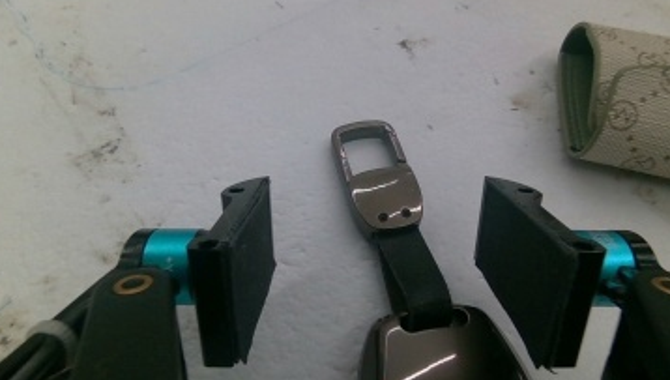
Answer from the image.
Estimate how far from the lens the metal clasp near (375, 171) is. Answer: 12.7 centimetres
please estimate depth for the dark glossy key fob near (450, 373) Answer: 7.7 centimetres
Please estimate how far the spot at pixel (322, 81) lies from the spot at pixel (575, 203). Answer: 9.7 centimetres
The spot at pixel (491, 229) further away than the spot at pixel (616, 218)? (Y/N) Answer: N
